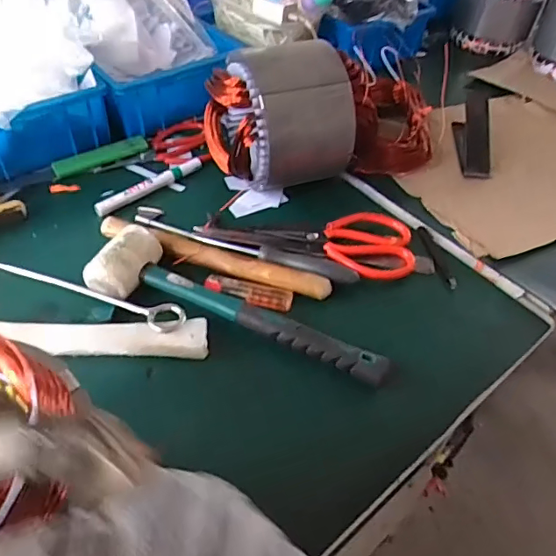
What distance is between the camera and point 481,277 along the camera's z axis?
0.539 m

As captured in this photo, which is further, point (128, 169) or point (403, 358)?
point (128, 169)

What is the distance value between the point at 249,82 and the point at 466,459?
37.28 inches

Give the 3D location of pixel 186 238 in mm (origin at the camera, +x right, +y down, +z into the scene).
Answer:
(-93, -40, 523)

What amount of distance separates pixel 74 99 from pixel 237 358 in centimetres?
37.4

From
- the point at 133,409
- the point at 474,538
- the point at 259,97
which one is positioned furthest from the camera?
the point at 474,538

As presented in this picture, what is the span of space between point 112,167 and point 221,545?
554 mm

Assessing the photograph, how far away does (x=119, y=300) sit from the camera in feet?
1.554

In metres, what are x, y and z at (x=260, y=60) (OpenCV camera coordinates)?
(-0.018, -0.222, 0.516)

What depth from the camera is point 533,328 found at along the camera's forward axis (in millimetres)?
484

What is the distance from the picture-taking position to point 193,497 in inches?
7.08

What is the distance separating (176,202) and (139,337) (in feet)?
0.687

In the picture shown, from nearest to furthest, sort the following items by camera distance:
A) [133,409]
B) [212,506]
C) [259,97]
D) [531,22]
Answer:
1. [212,506]
2. [133,409]
3. [259,97]
4. [531,22]

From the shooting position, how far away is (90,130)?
63.3 centimetres

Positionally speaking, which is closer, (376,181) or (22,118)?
(22,118)

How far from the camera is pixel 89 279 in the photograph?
477 mm

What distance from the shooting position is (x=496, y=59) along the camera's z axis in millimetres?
888

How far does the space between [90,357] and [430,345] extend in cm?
33.5

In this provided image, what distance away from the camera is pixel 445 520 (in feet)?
3.551

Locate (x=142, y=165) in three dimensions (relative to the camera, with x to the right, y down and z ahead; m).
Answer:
(-0.172, -0.143, 0.646)

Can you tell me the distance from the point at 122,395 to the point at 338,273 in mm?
233

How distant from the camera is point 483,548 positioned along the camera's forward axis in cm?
108.9

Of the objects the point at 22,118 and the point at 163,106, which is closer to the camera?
the point at 22,118
